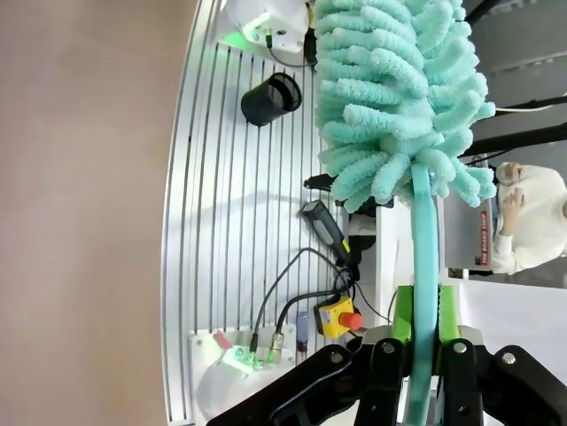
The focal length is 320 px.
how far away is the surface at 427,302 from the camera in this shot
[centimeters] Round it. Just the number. 11
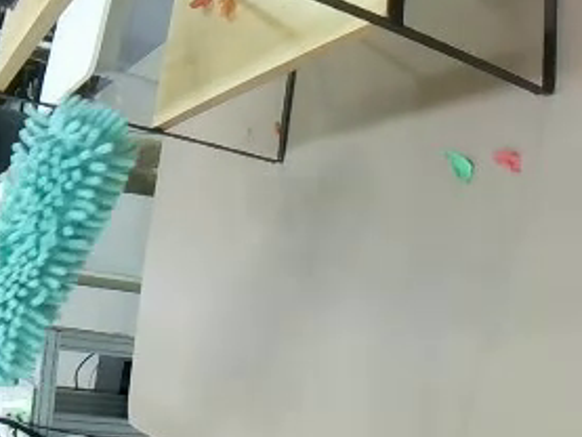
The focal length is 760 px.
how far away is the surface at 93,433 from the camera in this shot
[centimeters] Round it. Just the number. 221
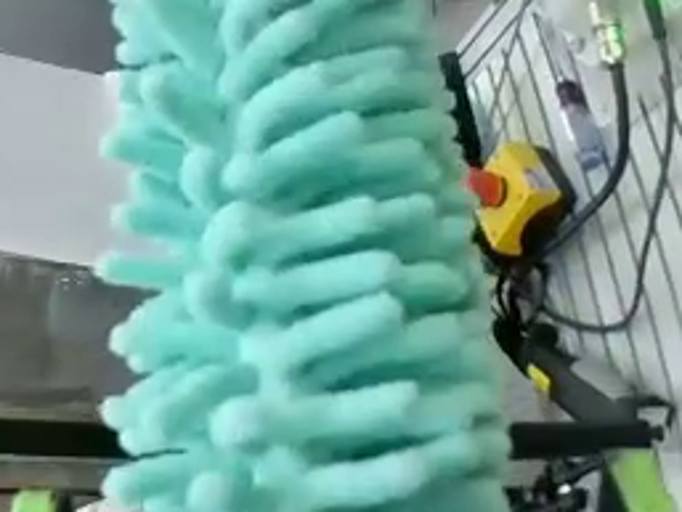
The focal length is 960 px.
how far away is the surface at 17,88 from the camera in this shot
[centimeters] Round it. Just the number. 101
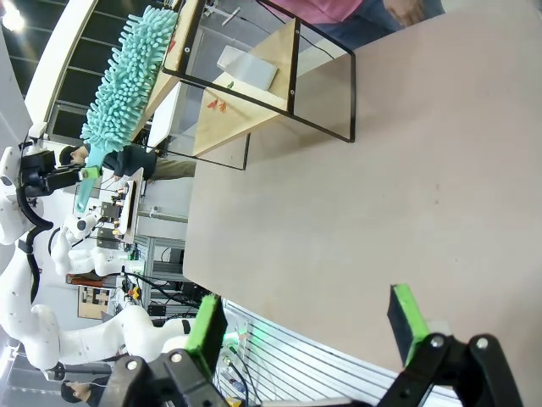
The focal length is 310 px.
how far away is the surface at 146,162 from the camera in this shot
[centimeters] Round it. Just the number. 216
